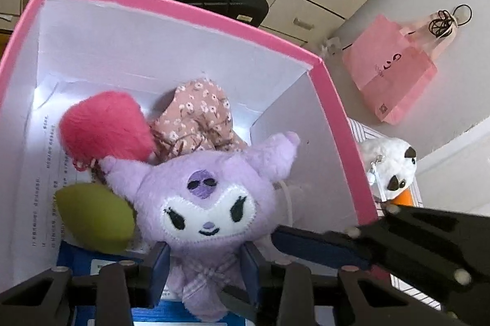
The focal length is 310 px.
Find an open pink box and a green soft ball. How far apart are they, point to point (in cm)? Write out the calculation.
Open pink box: at (6, 60), depth: about 10.0 cm
Green soft ball: at (96, 216), depth: about 16.4 cm
Difference across the image: about 7.3 cm
Depth difference = 16.4 - 10.0 = 6.4 cm
Total distance = sqrt(difference across the image^2 + depth difference^2) = sqrt(7.3^2 + 6.4^2) = 9.7 cm
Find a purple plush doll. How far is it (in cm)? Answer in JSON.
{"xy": [208, 212], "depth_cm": 14.9}
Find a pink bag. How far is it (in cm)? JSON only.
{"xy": [393, 68], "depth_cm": 79.4}
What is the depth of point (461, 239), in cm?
10.3
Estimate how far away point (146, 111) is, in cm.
24.4
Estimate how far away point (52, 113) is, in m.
0.209
